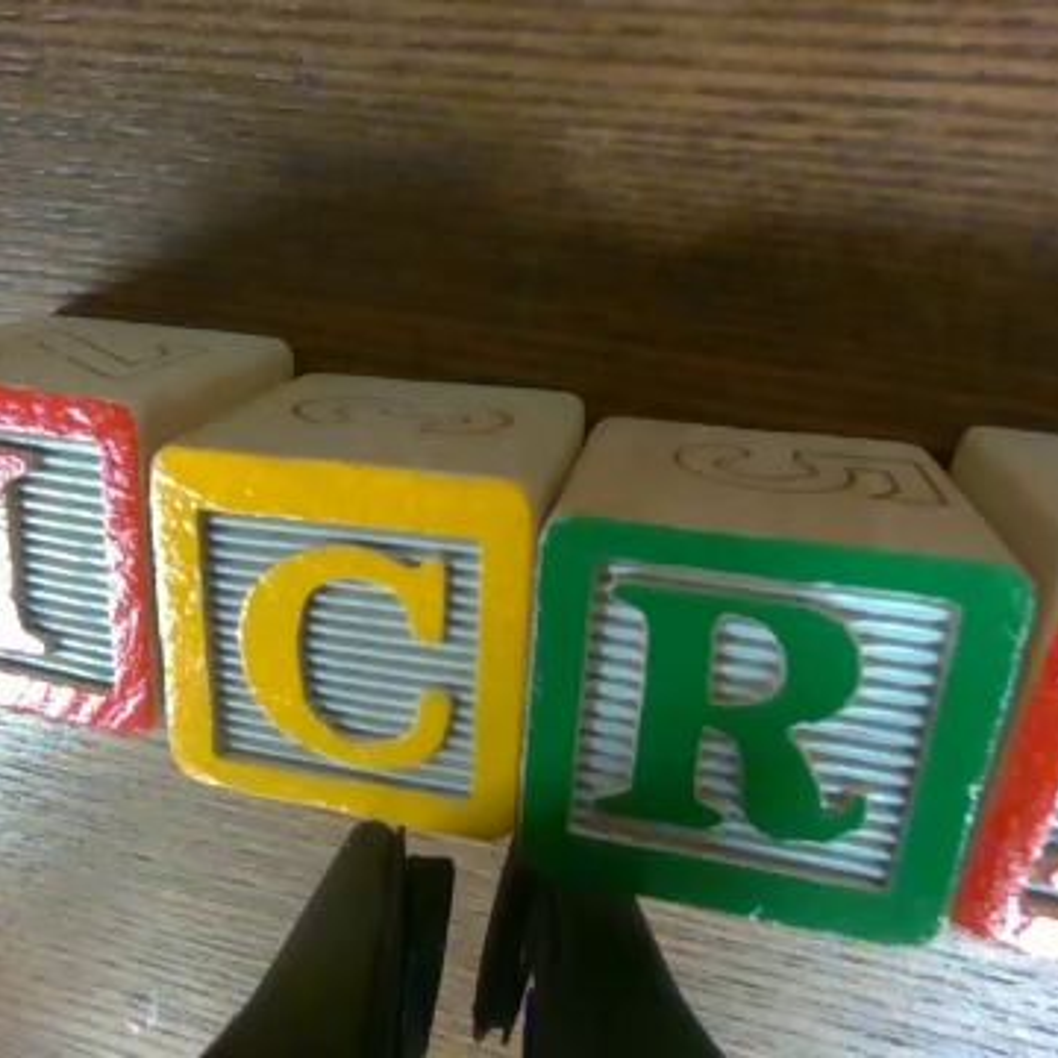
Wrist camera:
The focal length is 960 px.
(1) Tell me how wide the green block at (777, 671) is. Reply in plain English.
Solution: About 3.0 cm, judging by the image.
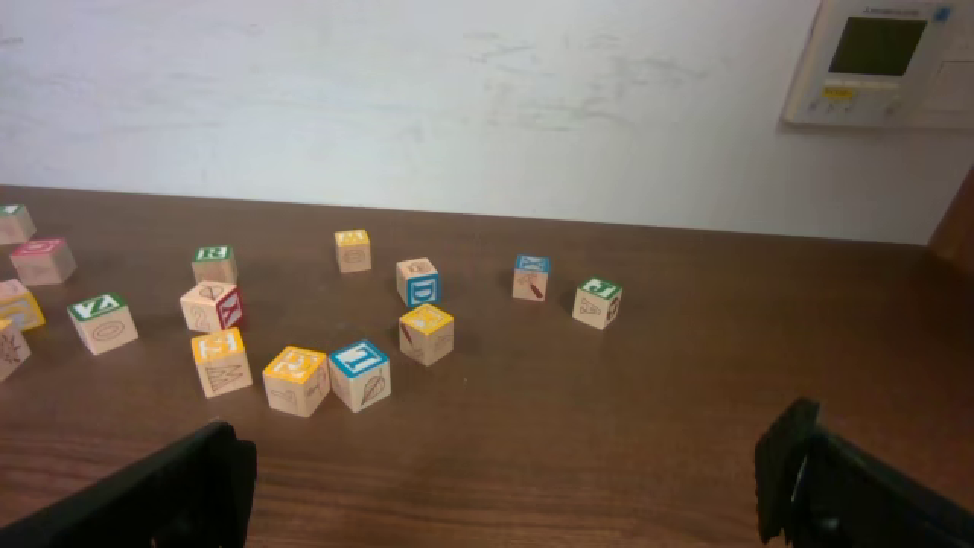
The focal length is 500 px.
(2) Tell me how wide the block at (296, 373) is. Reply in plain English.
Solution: About 4.5 cm, judging by the image.
